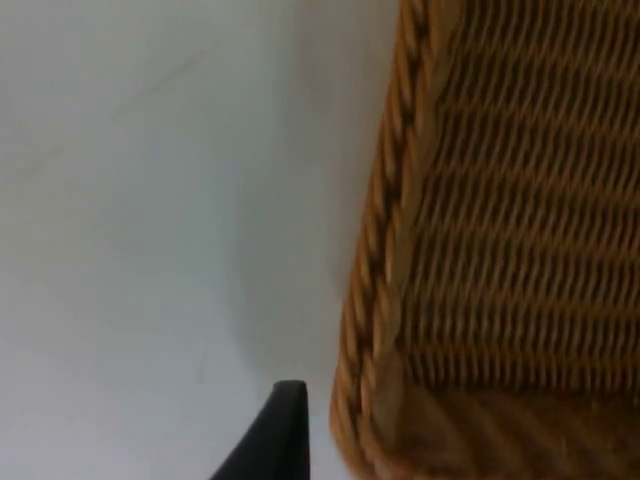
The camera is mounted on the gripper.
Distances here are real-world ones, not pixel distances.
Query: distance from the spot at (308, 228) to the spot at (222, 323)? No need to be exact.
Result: Best guess: 55 mm.
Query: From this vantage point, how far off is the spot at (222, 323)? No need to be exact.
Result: Roughly 263 mm.
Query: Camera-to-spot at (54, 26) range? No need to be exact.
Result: 248 mm.
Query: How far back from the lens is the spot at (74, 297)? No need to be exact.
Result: Looks like 252 mm.
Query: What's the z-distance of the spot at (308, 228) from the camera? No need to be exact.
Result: It's about 268 mm away.
